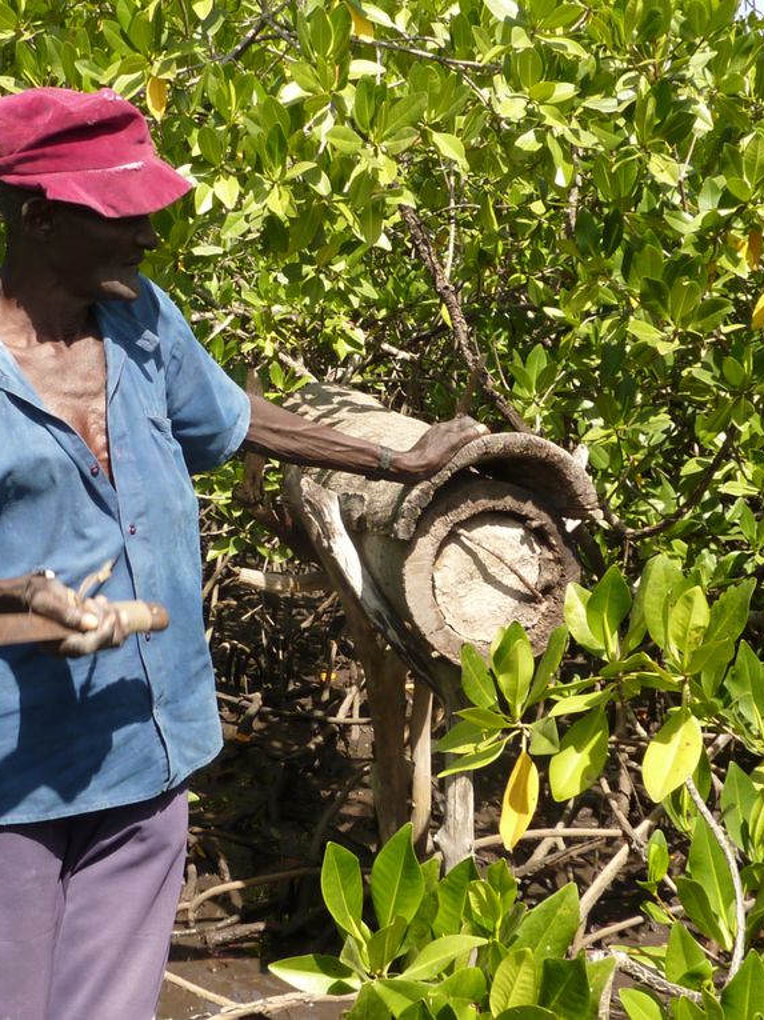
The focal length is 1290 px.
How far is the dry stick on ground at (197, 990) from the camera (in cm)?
298.2
